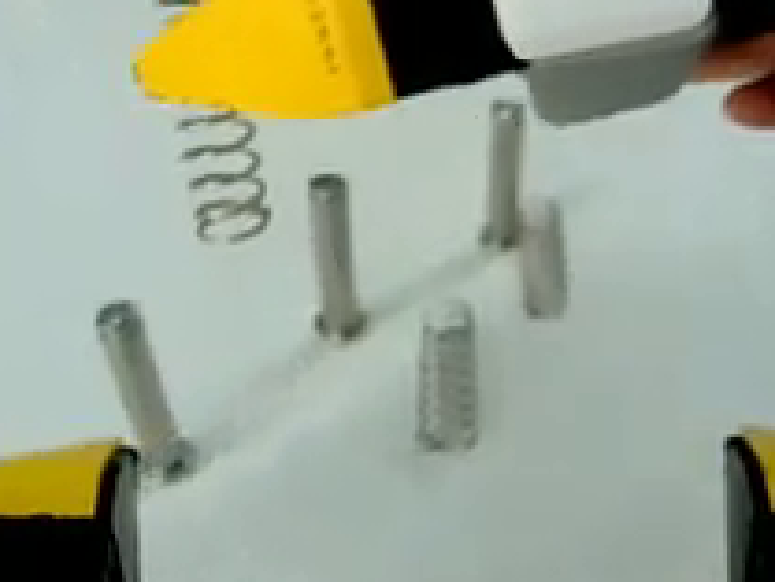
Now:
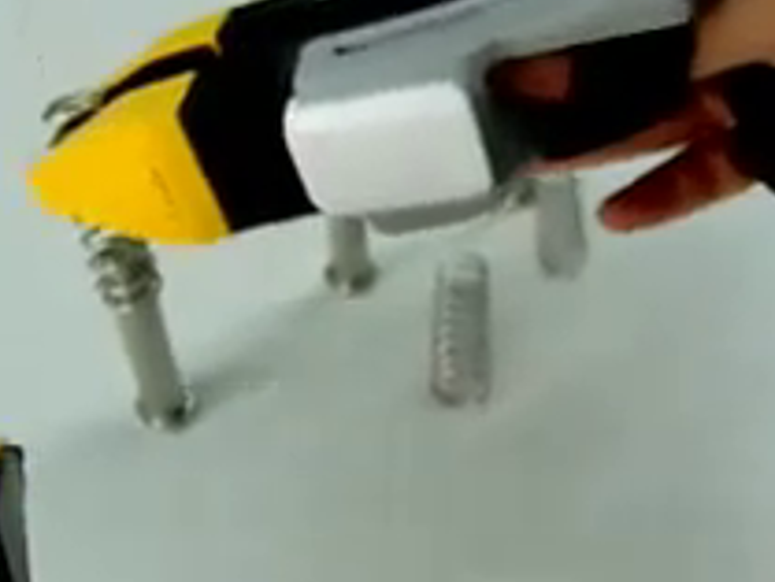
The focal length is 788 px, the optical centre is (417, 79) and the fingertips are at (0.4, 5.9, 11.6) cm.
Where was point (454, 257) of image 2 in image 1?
[440, 305]
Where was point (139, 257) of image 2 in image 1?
[135, 317]
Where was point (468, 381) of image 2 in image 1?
[455, 426]
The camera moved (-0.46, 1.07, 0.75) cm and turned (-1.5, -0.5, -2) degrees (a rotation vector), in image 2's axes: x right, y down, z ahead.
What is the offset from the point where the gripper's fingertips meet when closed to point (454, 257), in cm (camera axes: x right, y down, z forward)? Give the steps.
Same point in image 1: (440, 305)
Lens distortion: small
Without the rotation = (440, 305) rotated by (1.5, 0.5, 2) degrees = (439, 284)
Disparity in y = 284 − 257 = 27 px
Pixels from centre = 284 − 79 = 205 px
Depth = (focal length × move down − pixels from centre × move ahead) / disparity = (788 × 1.07 − 205 × 0.75) / 27 = (843.16 − 153.75) / 27 = 689.41 / 27 = 25.5 cm
Right of the camera = (x − centre x) × depth / focal length = (454 − 417) × 25.5 / 788 = 1.2 cm
Down from the camera = (y − centre y) × depth / focal length = (257 − 79) × 25.5 / 788 = 5.8 cm
Offset = (right, down, depth) − fingertips = (1.2, 5.8, 25.5) − (0.4, 5.9, 11.6) = (0.8, -0.1, 13.9) cm
If I closed now, would that point be between the fingertips? no
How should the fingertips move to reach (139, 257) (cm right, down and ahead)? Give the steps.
Same point in image 1: (135, 317)
Lens distortion: too large to triangulate
Estimated depth ≈ 16.9 cm
Right of the camera ≈ -6.4 cm
Down from the camera ≈ 4.1 cm
Offset = (right, down, depth) − fingertips = (-6.4, 4.1, 16.9) − (0.4, 5.9, 11.6) = (-6.8, -1.8, 5.3) cm
If I closed now, would that point be between the fingertips? no
